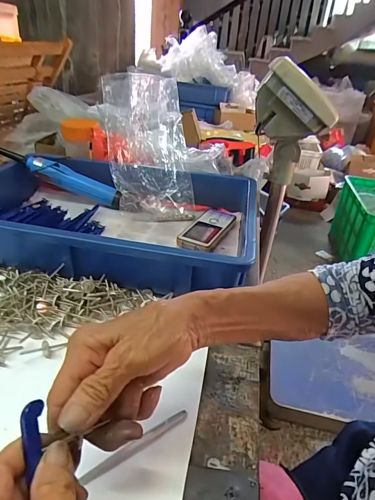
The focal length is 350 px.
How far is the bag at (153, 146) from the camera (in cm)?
61.8
